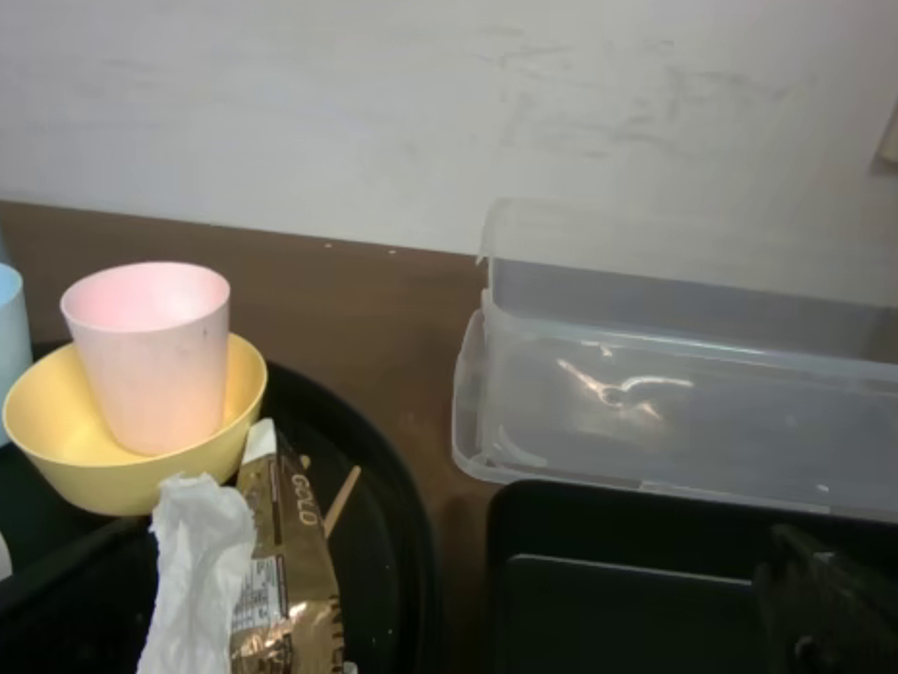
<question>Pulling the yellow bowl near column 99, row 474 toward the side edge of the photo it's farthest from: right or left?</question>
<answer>right</answer>
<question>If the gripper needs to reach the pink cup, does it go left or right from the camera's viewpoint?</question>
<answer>left</answer>
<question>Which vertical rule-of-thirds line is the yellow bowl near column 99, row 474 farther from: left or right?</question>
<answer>right</answer>
